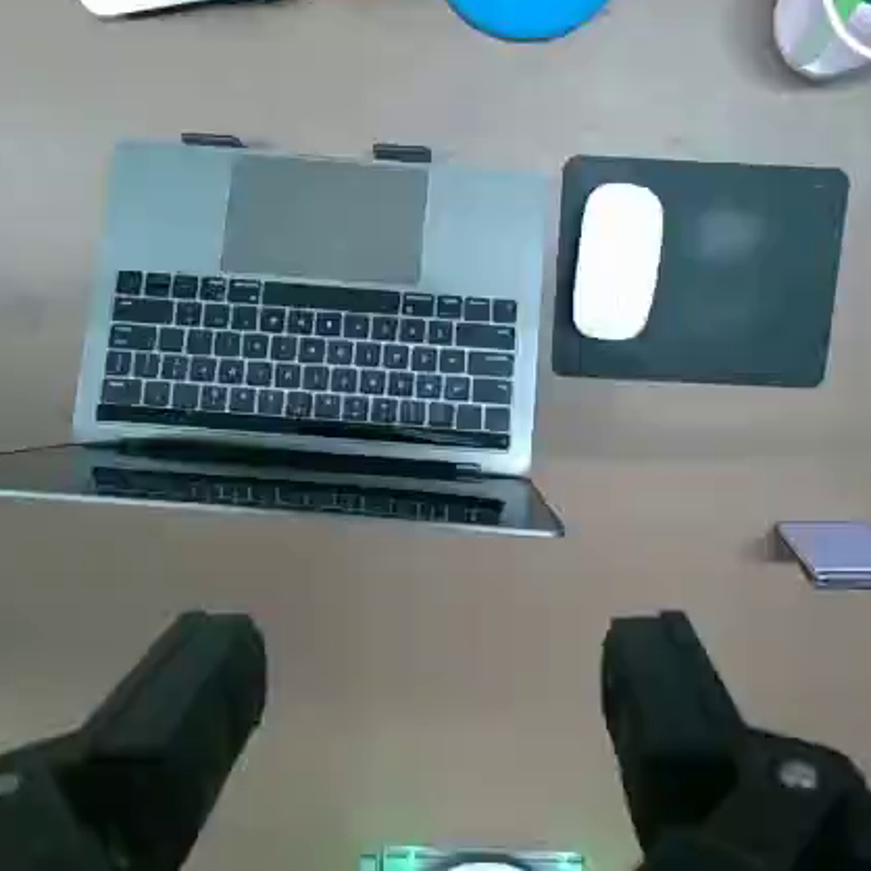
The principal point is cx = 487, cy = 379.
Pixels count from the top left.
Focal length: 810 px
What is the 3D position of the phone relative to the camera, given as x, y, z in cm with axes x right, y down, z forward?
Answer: (25.5, 12.6, 58.1)
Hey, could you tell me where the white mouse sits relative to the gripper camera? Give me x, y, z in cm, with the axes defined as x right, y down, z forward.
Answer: (9.5, -11.8, 57.1)
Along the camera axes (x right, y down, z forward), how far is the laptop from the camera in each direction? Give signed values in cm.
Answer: (-11.9, -2.6, 54.3)
